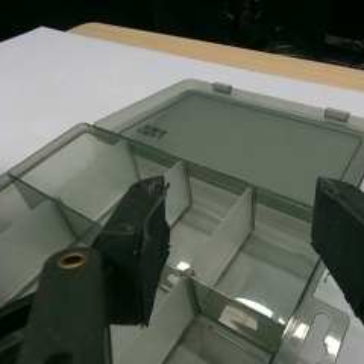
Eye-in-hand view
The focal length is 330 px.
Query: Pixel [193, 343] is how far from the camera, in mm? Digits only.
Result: 166
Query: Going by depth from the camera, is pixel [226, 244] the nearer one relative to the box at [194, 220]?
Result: yep
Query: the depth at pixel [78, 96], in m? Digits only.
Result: 0.380
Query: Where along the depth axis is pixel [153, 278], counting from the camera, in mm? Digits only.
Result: 80
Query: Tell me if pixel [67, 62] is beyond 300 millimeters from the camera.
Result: yep
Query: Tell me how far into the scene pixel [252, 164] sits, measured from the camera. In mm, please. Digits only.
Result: 253
